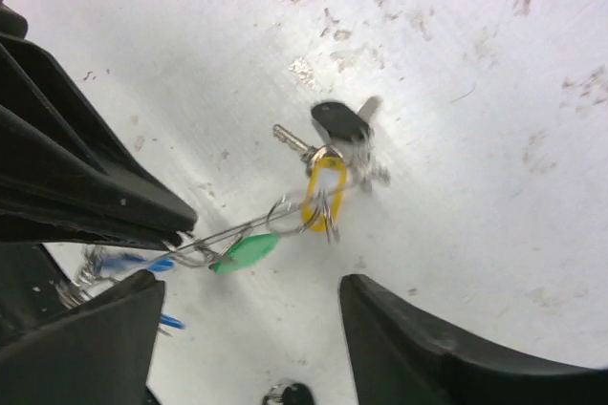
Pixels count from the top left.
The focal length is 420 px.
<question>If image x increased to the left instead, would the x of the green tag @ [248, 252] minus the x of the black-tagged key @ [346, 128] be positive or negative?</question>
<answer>positive</answer>
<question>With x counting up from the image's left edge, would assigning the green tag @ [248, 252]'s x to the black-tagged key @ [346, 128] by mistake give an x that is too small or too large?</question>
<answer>too small</answer>
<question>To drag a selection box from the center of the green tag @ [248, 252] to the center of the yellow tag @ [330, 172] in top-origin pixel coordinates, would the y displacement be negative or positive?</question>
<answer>negative</answer>
